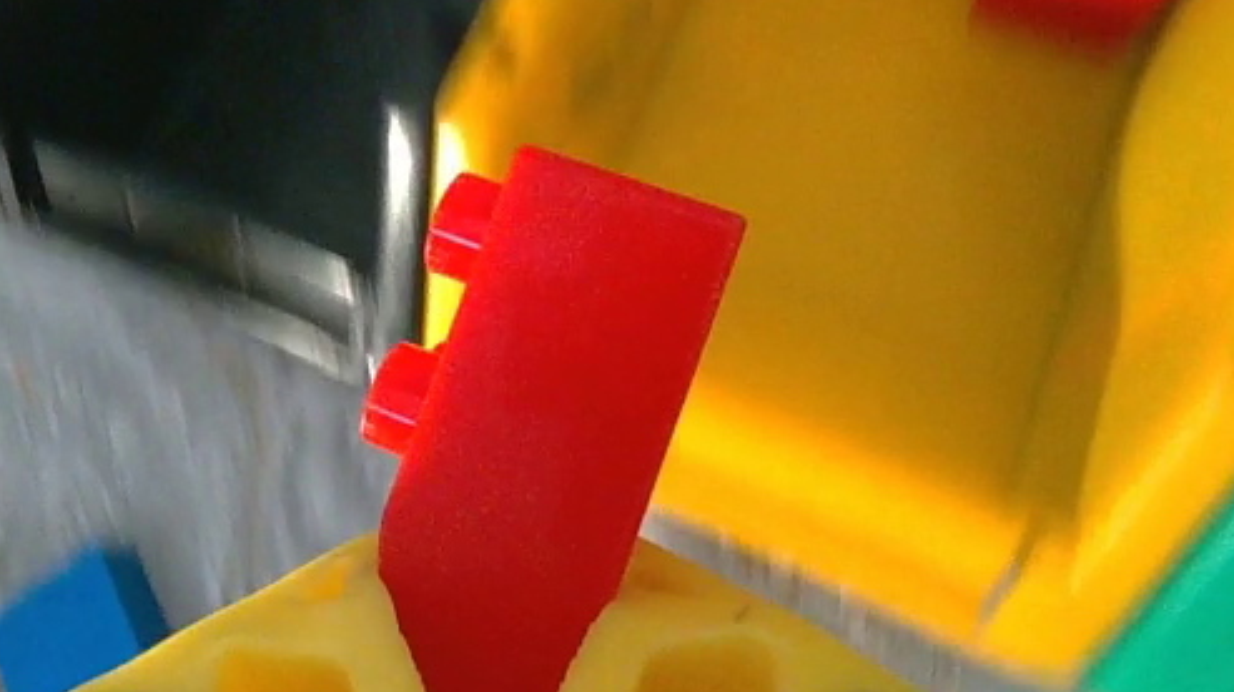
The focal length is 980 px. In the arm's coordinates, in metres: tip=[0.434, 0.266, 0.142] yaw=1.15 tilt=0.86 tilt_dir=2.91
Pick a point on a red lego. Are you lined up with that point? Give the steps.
Red lego: at (550, 424)
Where the gripper would land, going straight down: (493, 594)
Error right in the image ≈ 0.009 m
Error up in the image ≈ 0.012 m
Image right, in the arm's axes = (cos(yaw), sin(yaw)) = (cos(1.15), sin(1.15)) = (0.408, 0.913)
Image up, in the arm's axes = (-sin(yaw), cos(yaw)) = (-0.913, 0.408)
Move = error right × image right + error up × image up = 0.009 × (0.408, 0.913) + 0.012 × (-0.913, 0.408) = (-0.007, 0.013) m
New position = tip + move = (0.434, 0.266) + (-0.007, 0.013) = (0.427, 0.279) m
Distance to move = √((-0.007)² + 0.013²) = 0.015 m
Lined up (within 0.02 m)? 0.015 < 0.02, so yes
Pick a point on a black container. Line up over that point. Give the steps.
Black container: at (179, 23)
Where the gripper would land, going straight down: (493, 594)
Error right in the image ≈ -0.104 m
Error up in the image ≈ 0.147 m
Image right, in the arm's axes = (cos(yaw), sin(yaw)) = (cos(1.15), sin(1.15)) = (0.408, 0.913)
Image up, in the arm's axes = (-sin(yaw), cos(yaw)) = (-0.913, 0.408)
Move = error right × image right + error up × image up = -0.104 × (0.408, 0.913) + 0.147 × (-0.913, 0.408) = (-0.177, -0.035) m
New position = tip + move = (0.434, 0.266) + (-0.177, -0.035) = (0.257, 0.231) m
Distance to move = √((-0.177)² + (-0.035)²) = 0.180 m
Lined up already (within 0.02 m)? 0.180 ≥ 0.02, so no
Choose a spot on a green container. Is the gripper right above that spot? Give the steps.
Green container: at (1207, 650)
Where the gripper would land, going straight down: (493, 594)
Error right in the image ≈ 0.089 m
Error up in the image ≈ -0.007 m
Image right, in the arm's axes = (cos(yaw), sin(yaw)) = (cos(1.15), sin(1.15)) = (0.408, 0.913)
Image up, in the arm's axes = (-sin(yaw), cos(yaw)) = (-0.913, 0.408)
Move = error right × image right + error up × image up = 0.089 × (0.408, 0.913) + (-0.007) × (-0.913, 0.408) = (0.043, 0.078) m
New position = tip + move = (0.434, 0.266) + (0.043, 0.078) = (0.477, 0.344) m
Distance to move = √(0.043² + 0.078²) = 0.089 m
Lined up (within 0.02 m)? 0.089 ≥ 0.02, so no
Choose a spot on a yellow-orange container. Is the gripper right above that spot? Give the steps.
Yellow-orange container: at (856, 149)
Where the gripper would land, going straight down: (493, 594)
Error right in the image ≈ 0.061 m
Error up in the image ≈ 0.096 m
Image right, in the arm's axes = (cos(yaw), sin(yaw)) = (cos(1.15), sin(1.15)) = (0.408, 0.913)
Image up, in the arm's axes = (-sin(yaw), cos(yaw)) = (-0.913, 0.408)
Move = error right × image right + error up × image up = 0.061 × (0.408, 0.913) + 0.096 × (-0.913, 0.408) = (-0.063, 0.095) m
New position = tip + move = (0.434, 0.266) + (-0.063, 0.095) = (0.371, 0.361) m
Distance to move = √((-0.063)² + 0.095²) = 0.114 m
Lined up (within 0.02 m)? 0.114 ≥ 0.02, so no
